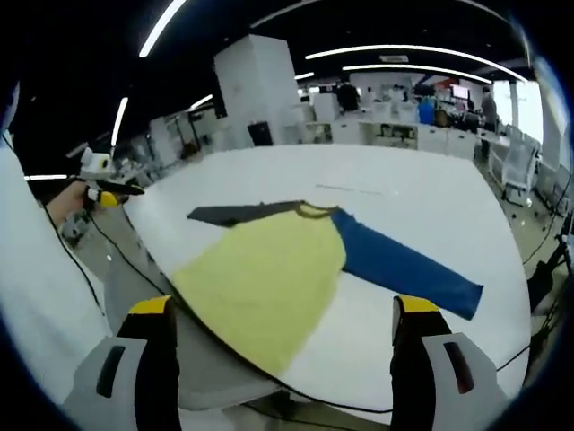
In terms of distance to the camera, which is greater: the surface at <377, 111> or the blue sleeve at <408, 274>?
=> surface at <377, 111>
From the camera, how far is the dark grey sleeve at <238, 213> (centimeters)? Number only.
=> 63.9
Out of the surface at <306, 151> and the surface at <440, 225>, which is closer in?
=> surface at <440, 225>
Of the surface at <430, 229> and the surface at <292, 374>, is the latter farther from the camera? (yes/no)
=> No
The blue sleeve at <408, 274> from the dark grey sleeve at <238, 213>, distance (centimeters)? Number only.
=> 53.7
